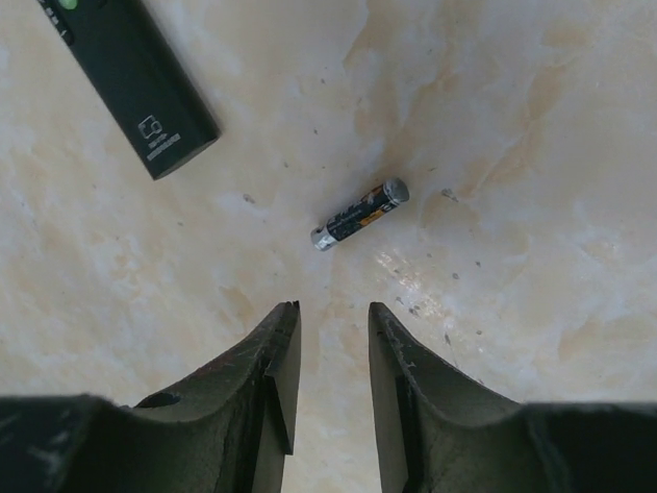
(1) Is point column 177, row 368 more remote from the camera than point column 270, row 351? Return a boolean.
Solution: true
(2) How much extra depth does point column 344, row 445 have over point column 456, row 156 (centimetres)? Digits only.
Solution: 8.6
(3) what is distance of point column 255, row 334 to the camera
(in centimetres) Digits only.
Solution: 11.2
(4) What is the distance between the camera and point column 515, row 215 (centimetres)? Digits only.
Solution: 14.8
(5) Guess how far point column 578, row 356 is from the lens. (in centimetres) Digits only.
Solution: 16.0
